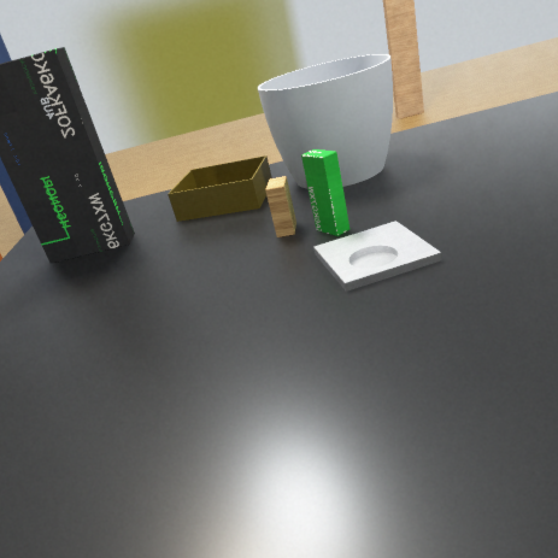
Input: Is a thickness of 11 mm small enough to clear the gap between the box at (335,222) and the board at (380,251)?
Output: yes
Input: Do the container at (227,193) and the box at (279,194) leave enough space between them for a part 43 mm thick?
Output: yes
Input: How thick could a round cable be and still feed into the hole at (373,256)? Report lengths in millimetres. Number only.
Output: 41
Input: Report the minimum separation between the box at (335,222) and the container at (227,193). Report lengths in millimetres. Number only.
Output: 123
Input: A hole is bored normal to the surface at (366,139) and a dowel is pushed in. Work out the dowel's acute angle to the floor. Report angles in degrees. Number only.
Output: 12
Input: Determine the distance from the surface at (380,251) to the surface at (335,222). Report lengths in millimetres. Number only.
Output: 65
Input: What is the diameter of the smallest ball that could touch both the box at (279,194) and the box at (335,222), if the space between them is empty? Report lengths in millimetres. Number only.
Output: 23
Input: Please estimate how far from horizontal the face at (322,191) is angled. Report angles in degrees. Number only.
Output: 90
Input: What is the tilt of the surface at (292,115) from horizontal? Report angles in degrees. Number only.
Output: 86
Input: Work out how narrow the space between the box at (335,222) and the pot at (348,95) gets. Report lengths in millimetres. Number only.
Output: 90
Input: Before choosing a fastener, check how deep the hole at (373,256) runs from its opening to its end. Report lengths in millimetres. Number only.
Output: 6
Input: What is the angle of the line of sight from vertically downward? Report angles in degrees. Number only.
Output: 63
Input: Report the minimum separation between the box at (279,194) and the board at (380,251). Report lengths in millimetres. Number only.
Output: 59
